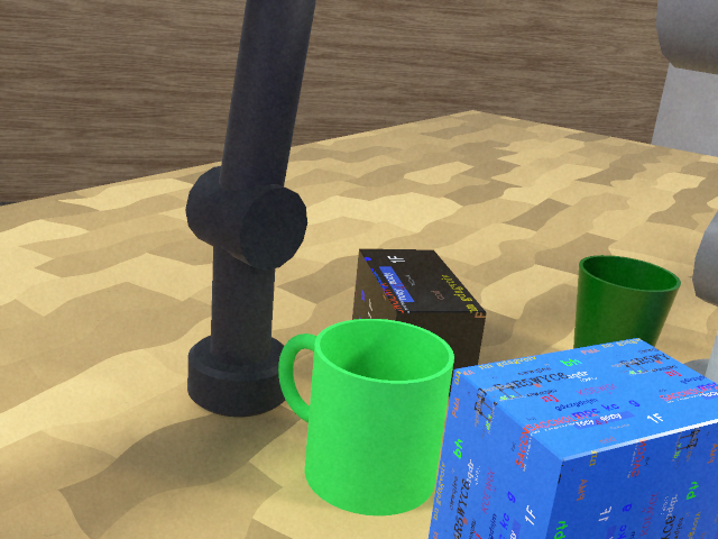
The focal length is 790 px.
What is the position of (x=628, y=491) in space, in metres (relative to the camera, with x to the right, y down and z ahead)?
(0.096, 0.079, 0.279)

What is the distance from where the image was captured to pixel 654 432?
10.85 inches

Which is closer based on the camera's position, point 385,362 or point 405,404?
point 405,404

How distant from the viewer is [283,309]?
28.82 inches

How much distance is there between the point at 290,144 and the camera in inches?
20.39

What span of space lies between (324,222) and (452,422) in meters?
0.691

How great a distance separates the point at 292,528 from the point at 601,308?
305mm

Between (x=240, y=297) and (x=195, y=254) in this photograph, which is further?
(x=195, y=254)

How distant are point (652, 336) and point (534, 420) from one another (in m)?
0.384

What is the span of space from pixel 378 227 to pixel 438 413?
547mm

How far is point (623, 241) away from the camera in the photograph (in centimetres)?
103.1

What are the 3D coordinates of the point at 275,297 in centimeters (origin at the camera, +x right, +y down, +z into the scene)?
(-8.0, 2.6, 75.7)

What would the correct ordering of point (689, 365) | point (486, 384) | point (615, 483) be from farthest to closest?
point (689, 365) → point (486, 384) → point (615, 483)

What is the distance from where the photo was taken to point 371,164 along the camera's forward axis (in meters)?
1.305

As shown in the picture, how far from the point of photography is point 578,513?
270mm

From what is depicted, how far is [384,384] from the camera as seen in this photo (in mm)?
436

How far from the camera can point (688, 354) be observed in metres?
0.723
